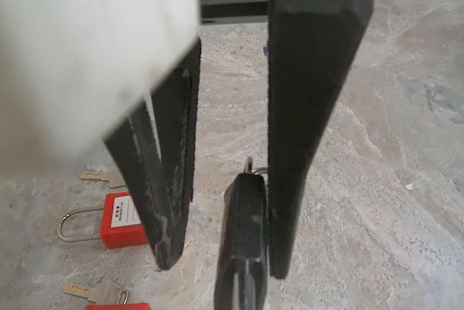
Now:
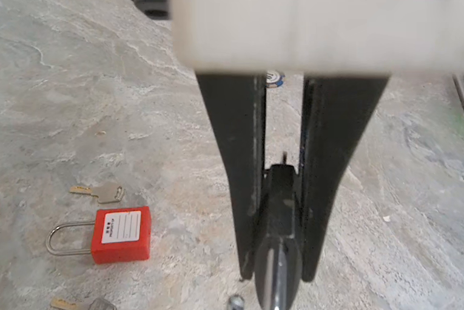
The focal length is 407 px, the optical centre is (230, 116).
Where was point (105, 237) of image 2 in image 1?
[115, 222]
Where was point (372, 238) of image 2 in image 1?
[394, 208]
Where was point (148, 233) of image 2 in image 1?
hidden
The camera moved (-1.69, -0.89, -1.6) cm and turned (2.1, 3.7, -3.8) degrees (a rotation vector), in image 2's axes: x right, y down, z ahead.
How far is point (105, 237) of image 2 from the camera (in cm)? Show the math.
Match in image 1: (115, 222)
Lens distortion: small, but non-square pixels can throw off triangulation
Depth by eye ≈ 33.8 cm
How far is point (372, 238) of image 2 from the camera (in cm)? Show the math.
Match in image 1: (394, 208)
Lens distortion: small, but non-square pixels can throw off triangulation
Depth by eye ≈ 36.0 cm
